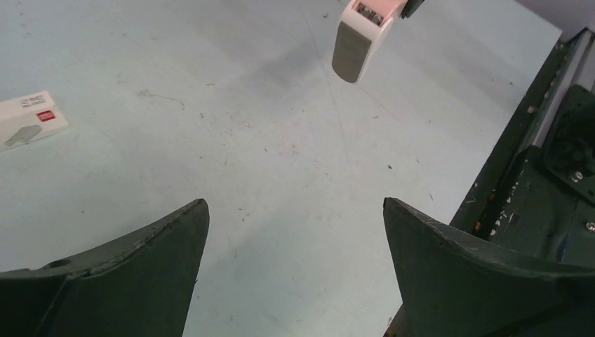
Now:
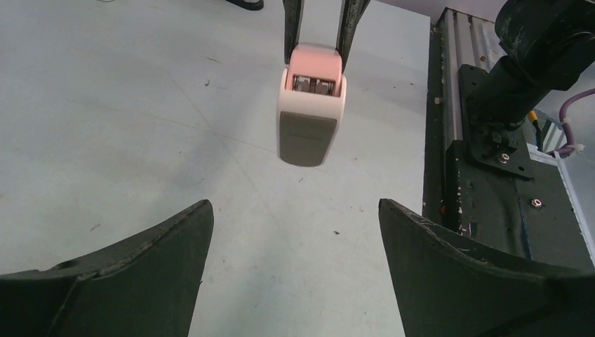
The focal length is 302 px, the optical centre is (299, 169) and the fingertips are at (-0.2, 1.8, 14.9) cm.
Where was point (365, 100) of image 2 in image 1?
[457, 80]
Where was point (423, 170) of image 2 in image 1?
[487, 157]
